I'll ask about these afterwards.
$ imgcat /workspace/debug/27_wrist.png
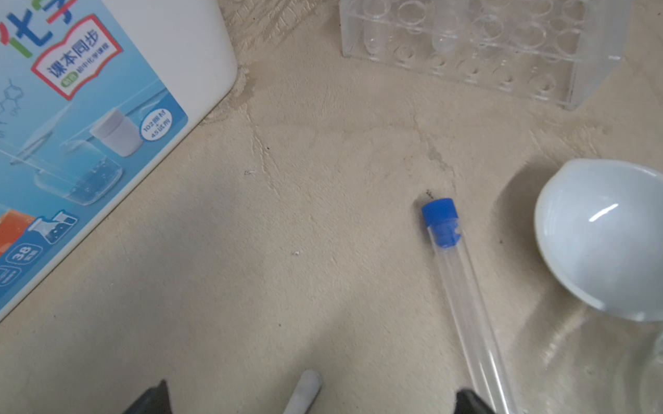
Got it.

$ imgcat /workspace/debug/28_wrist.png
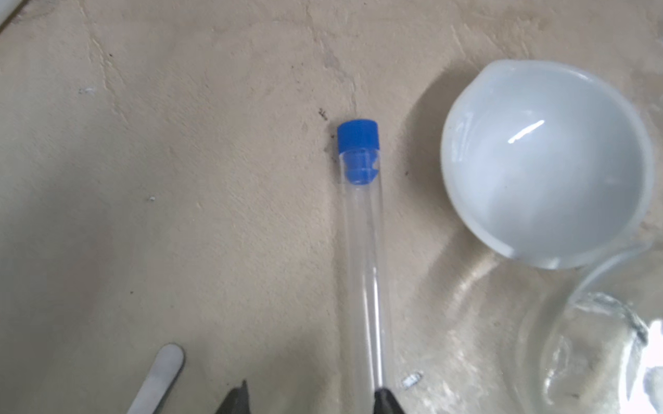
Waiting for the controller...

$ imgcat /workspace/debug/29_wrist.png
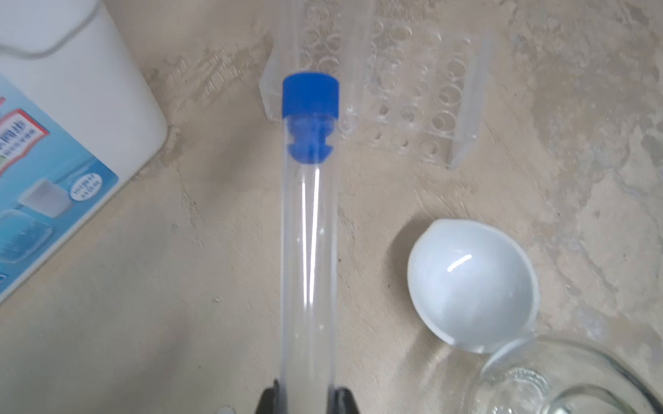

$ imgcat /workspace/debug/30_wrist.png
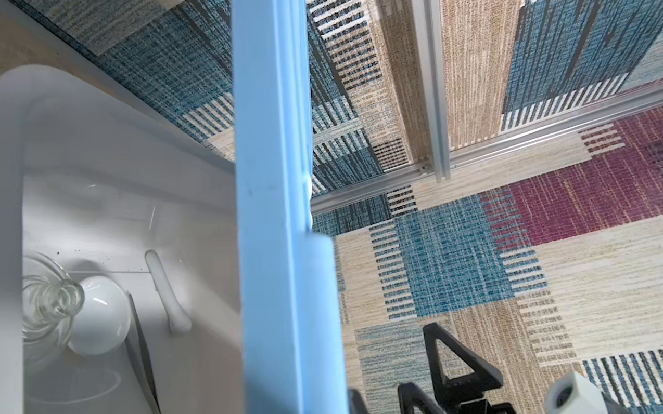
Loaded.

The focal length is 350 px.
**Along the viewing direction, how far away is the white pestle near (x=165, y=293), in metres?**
0.398 m

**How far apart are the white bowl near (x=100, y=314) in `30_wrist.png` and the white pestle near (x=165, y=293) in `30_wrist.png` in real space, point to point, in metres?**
0.090 m

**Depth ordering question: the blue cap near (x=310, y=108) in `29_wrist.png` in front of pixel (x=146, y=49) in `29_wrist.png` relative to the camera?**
yes

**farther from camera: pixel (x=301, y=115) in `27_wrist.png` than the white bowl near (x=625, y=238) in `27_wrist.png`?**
yes

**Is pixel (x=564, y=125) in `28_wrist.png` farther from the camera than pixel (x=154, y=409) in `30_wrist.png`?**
no

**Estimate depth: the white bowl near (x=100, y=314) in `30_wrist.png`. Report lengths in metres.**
0.309 m

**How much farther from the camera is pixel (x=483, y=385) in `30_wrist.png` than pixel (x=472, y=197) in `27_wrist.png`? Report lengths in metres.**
0.150 m

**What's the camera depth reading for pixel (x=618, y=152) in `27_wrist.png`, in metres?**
0.187 m

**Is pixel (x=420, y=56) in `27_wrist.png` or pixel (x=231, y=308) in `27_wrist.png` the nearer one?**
pixel (x=231, y=308) in `27_wrist.png`

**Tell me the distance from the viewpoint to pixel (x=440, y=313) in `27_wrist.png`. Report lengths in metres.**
0.169 m

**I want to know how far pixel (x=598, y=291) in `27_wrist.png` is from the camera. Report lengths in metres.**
0.158 m

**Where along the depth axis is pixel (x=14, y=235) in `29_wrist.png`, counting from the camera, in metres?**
0.171 m

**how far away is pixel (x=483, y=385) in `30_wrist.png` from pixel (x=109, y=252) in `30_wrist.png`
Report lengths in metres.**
0.388 m

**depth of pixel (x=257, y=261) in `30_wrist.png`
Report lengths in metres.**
0.067 m

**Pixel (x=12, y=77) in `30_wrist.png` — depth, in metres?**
0.143 m

